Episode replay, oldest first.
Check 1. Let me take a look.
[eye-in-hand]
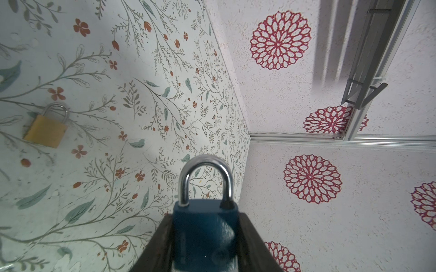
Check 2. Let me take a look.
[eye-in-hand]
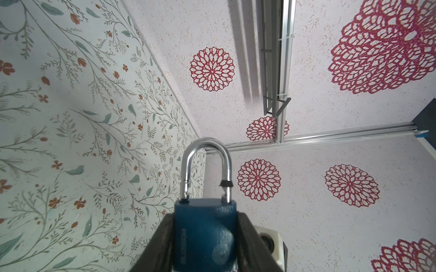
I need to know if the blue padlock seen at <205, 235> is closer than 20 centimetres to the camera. yes
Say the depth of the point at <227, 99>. roughly 67.1 centimetres
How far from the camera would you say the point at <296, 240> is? roughly 58.4 centimetres
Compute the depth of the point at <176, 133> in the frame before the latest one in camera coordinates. roughly 32.3 centimetres
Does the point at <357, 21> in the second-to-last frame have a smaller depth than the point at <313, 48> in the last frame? yes
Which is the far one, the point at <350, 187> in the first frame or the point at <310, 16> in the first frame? the point at <350, 187> in the first frame
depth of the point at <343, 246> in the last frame roughly 53.1 centimetres
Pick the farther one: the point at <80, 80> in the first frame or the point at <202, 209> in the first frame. the point at <80, 80> in the first frame
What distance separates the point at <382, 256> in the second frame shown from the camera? roughly 48.8 centimetres
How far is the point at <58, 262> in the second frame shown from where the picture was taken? roughly 21.4 centimetres
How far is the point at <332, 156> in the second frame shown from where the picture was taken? roughly 69.4 centimetres
